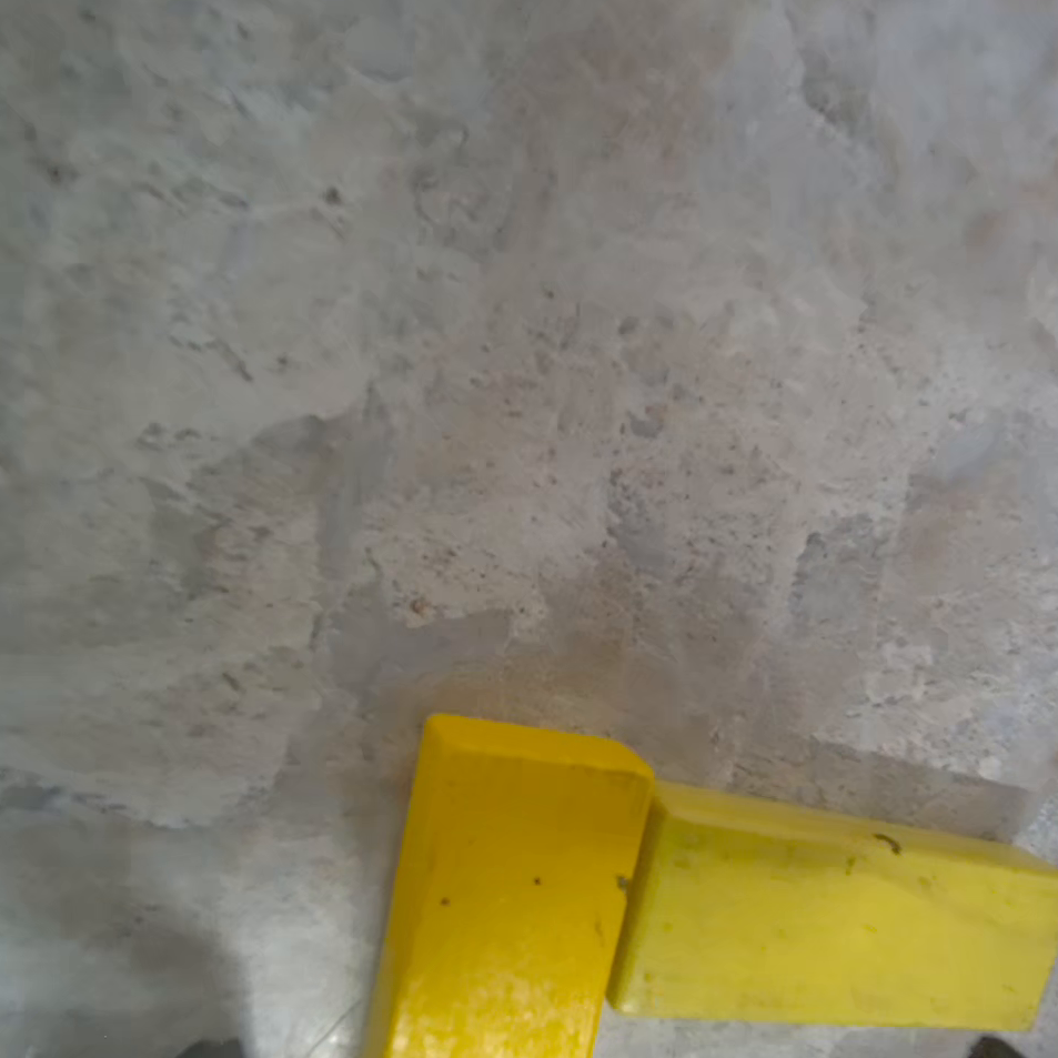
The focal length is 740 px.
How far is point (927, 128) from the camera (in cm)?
10.8
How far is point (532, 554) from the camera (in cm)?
10.0
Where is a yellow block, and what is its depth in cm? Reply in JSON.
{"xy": [529, 806], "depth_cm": 9.3}
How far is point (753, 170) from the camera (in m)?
0.10
